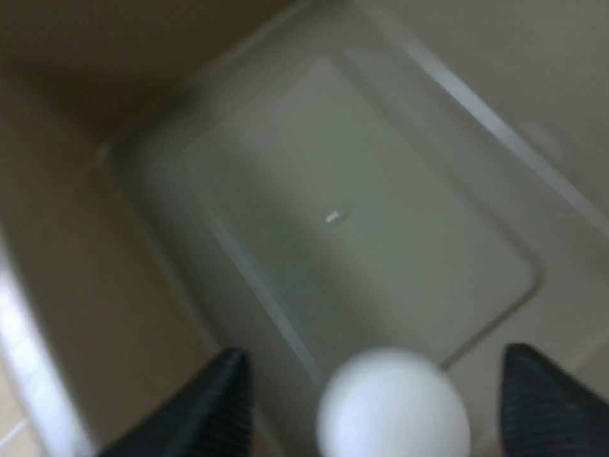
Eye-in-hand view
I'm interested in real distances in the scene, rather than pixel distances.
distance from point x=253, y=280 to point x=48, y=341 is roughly 101 mm
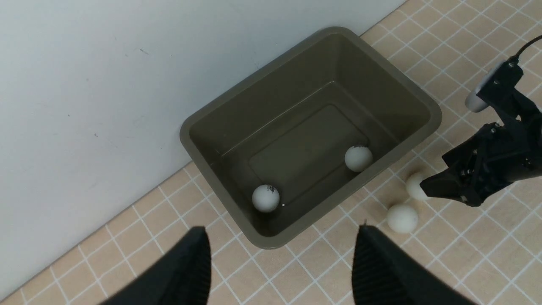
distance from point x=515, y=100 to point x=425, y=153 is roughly 184 mm
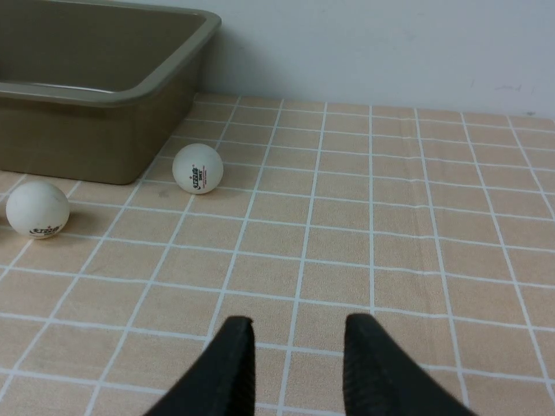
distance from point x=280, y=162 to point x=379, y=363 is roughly 388 mm
